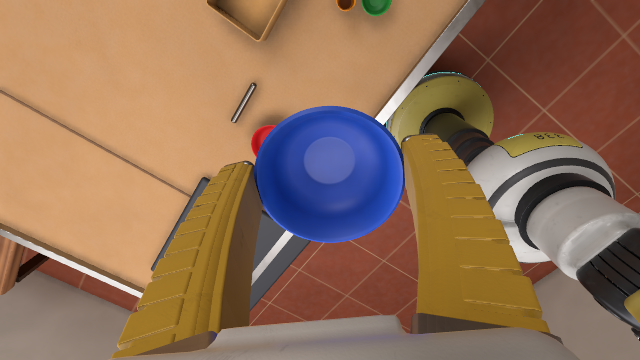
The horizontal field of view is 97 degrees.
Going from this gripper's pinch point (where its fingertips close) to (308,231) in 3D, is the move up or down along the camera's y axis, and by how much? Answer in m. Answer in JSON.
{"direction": "down", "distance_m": 0.037}

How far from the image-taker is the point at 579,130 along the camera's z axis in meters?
1.510

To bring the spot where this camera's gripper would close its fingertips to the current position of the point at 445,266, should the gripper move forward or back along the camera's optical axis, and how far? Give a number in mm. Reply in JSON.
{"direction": "back", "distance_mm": 98}

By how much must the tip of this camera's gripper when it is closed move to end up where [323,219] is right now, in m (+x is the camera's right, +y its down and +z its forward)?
(-0.003, 0.031, 0.023)

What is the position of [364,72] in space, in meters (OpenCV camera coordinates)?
(0.107, -0.258, 0.685)

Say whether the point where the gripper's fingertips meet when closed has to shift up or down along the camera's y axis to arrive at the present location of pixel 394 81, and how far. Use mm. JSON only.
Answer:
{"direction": "up", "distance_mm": 235}

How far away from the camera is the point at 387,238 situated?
1.873m

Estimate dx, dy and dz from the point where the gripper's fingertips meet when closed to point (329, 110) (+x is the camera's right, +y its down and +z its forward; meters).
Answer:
(0.000, -0.030, -0.025)

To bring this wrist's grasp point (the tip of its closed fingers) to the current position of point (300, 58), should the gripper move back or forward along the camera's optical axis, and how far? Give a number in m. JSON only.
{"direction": "forward", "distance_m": 0.509}

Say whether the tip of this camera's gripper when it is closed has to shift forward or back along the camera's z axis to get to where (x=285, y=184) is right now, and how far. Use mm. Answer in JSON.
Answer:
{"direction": "forward", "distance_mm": 21}

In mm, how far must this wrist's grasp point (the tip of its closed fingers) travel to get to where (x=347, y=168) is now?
27

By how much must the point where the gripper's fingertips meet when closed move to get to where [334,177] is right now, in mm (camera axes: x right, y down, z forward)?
(5, 3, 27)

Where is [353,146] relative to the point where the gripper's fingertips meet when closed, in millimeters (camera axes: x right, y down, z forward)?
(16, -17, 16)

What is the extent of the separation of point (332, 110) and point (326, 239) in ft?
0.265

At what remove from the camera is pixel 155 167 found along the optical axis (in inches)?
32.36

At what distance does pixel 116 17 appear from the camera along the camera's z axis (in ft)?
2.146

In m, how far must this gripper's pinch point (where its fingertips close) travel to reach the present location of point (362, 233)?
0.044

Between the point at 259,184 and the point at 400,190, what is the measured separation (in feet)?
0.264

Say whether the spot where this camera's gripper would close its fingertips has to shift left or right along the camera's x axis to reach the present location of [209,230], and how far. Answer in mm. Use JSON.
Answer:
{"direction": "left", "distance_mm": 46}

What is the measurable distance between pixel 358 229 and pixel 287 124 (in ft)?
0.258
